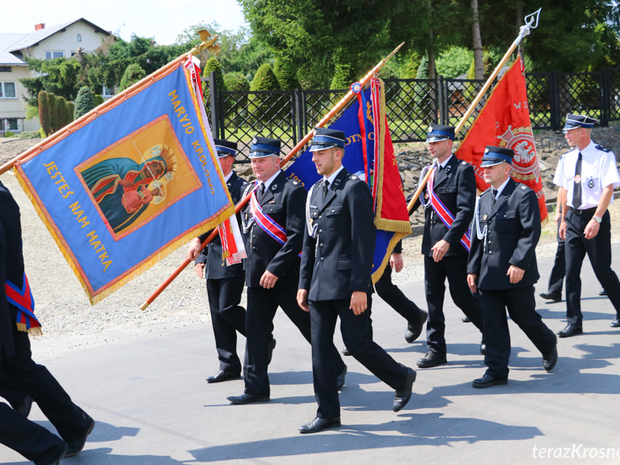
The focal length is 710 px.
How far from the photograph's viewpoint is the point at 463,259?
6.14 m

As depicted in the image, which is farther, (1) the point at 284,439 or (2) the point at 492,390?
(2) the point at 492,390

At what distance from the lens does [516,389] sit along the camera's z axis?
5.38m

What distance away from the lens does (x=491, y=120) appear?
7.16m

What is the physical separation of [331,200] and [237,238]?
98 cm

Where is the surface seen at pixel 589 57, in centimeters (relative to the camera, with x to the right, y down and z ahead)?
(907, -567, 2311)

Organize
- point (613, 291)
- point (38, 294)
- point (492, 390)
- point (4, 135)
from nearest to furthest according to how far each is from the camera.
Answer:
point (492, 390) → point (613, 291) → point (38, 294) → point (4, 135)

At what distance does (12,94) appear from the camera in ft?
162

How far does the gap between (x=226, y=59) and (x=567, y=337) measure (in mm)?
54706

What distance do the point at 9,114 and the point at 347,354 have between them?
1890 inches

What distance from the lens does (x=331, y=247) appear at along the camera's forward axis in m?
4.76

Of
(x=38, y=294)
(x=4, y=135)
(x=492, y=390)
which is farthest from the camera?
(x=4, y=135)

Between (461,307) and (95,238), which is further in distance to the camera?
(461,307)

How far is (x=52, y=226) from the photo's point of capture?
15.2 feet

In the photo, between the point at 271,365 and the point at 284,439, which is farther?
the point at 271,365

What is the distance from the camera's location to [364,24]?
18.9 metres

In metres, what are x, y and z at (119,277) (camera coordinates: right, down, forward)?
(-1.31, 0.31, 4.85)

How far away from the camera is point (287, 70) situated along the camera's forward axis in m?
21.6

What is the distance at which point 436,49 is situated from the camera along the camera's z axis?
21.4 metres

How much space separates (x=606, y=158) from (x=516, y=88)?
1156mm

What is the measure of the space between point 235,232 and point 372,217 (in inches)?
47.7

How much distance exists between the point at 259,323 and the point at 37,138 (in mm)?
25340

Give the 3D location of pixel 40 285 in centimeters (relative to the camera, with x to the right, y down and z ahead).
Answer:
(-388, 77, 1014)
